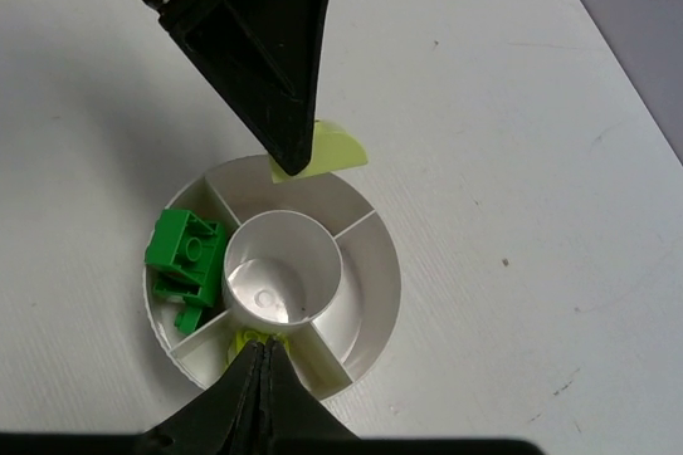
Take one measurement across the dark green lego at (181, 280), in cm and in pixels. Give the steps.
Real size ≈ 6.9 cm
Opposite edges: (176, 326), (191, 211)
Size in pixels = √((191 - 176)² + (326 - 211)²) = 116 px
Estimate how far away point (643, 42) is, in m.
0.445
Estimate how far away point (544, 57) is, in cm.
45.6
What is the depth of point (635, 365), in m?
0.411
